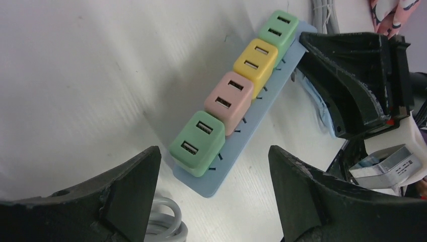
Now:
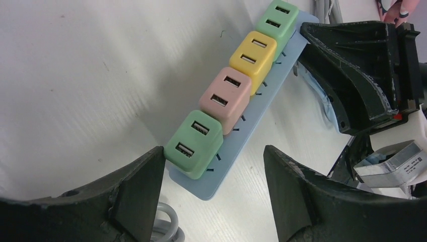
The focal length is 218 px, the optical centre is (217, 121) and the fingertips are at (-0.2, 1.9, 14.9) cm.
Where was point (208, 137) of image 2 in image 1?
[211, 137]
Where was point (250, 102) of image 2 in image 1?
[251, 105]
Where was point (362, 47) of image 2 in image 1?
[357, 56]
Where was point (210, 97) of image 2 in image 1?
[214, 99]
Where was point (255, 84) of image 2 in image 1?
[257, 88]
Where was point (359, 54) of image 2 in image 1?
[354, 63]
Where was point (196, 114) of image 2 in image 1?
[200, 114]
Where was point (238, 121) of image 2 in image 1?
[239, 123]
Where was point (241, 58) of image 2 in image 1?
[245, 63]
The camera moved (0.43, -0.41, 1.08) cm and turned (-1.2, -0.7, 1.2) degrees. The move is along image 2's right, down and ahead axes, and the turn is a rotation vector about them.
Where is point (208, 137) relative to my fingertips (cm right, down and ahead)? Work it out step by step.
Match in image 1: (211, 137)
Lens distortion: small
Without the rotation = (211, 137) rotated by (1.2, 0.7, -1.2) degrees = (214, 133)
Shift in x = 214 − 208 = 6 px, too small to triangulate
Depth by eye ≈ 14.1 cm
Right of the camera = (x − centre x) × depth / focal length = (208 − 217) × 14.1 / 218 = -0.6 cm
Down from the camera = (y − centre y) × depth / focal length = (137 − 121) × 14.1 / 218 = 1.0 cm
From the fingertips = (right, down, depth) − fingertips = (-0.6, 1.0, 14.1) − (-0.2, 1.9, 14.9) = (-0.4, -0.9, -0.8) cm
Between the fingers? maybe
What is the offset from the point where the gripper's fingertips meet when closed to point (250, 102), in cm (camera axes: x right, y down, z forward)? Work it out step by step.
Match in image 1: (251, 105)
Lens distortion: small
Without the rotation = (251, 105) rotated by (1.2, 0.7, -1.2) degrees = (253, 100)
Shift in x = 253 − 250 = 3 px, too small to triangulate
Depth by eye ≈ 18.2 cm
Right of the camera = (x − centre x) × depth / focal length = (250 − 217) × 18.2 / 218 = 2.8 cm
Down from the camera = (y − centre y) × depth / focal length = (102 − 121) × 18.2 / 218 = -1.6 cm
From the fingertips = (right, down, depth) − fingertips = (2.8, -1.6, 18.2) − (-0.2, 1.9, 14.9) = (3.0, -3.5, 3.3) cm
Between the fingers? no
